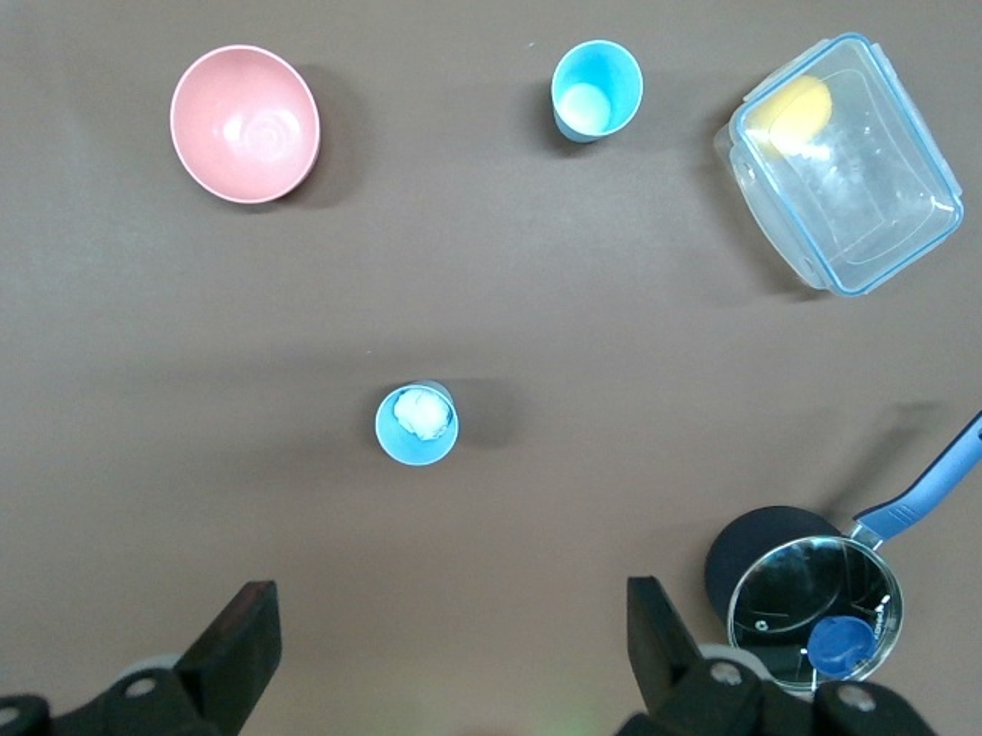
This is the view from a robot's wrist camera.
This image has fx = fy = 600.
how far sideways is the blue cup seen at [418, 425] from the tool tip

Left: 63 millimeters.

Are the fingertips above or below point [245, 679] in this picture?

Above.

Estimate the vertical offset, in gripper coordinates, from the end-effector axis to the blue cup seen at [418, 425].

Down: 48 millimeters.

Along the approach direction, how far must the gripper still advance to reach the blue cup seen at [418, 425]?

442 millimeters.

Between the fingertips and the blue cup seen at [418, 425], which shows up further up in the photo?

The blue cup seen at [418, 425].

